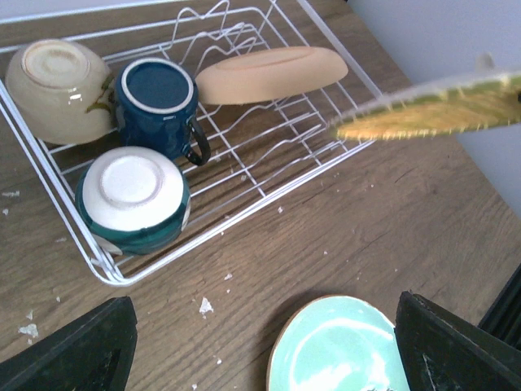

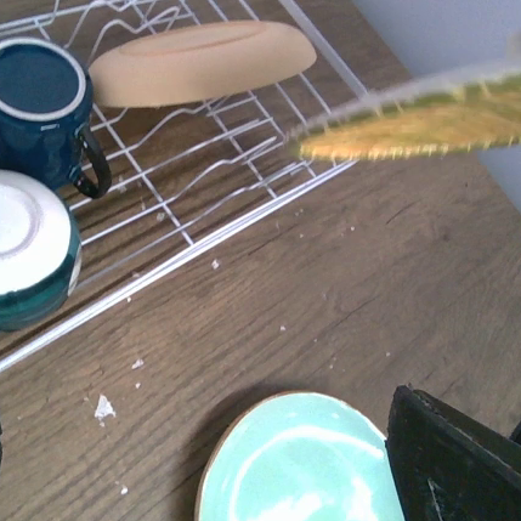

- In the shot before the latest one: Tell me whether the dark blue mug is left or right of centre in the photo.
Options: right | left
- left
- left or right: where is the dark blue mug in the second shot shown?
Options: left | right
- left
